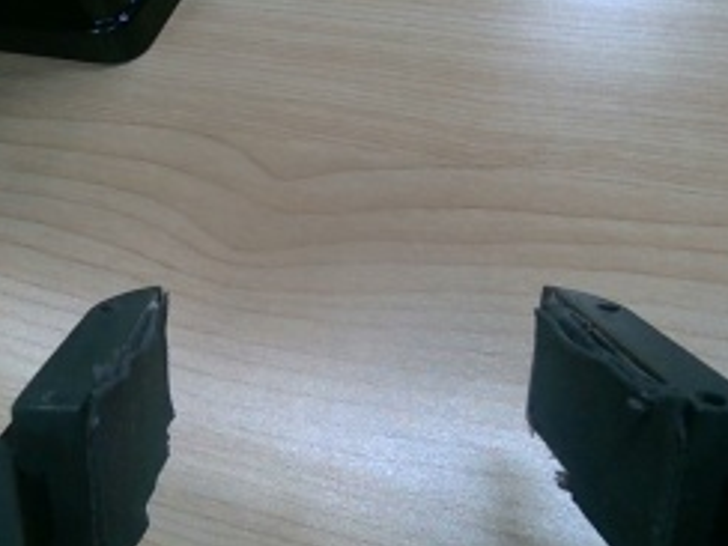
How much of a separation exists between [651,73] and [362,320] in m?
0.111

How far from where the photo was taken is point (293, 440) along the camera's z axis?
0.147 meters

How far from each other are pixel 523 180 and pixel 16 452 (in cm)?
14.6

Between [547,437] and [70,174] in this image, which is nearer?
[547,437]

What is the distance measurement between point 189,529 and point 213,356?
4.1cm

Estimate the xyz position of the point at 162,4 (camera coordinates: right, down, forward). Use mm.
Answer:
(-70, -93, 221)

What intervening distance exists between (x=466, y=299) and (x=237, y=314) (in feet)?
0.189

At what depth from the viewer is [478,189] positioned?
0.178 metres

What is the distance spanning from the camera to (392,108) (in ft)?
0.640

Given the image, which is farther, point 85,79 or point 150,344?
point 85,79

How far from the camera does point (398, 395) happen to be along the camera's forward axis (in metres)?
0.151

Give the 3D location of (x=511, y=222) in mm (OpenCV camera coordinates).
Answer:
(37, -13, 172)

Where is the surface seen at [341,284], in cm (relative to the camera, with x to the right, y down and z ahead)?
(-0.6, 0.3, 16.7)

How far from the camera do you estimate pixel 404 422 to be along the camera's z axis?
14.7cm

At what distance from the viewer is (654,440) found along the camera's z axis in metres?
0.075

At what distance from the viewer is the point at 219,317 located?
0.538 feet

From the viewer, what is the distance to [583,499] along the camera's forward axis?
91 millimetres

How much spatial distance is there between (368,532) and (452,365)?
0.042m

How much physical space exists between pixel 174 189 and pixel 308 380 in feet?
0.241

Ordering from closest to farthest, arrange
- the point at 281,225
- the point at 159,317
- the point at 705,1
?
the point at 159,317 < the point at 281,225 < the point at 705,1

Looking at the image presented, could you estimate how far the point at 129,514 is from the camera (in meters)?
0.074

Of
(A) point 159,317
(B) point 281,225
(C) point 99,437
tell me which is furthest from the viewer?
(B) point 281,225

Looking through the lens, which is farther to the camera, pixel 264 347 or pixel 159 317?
pixel 264 347
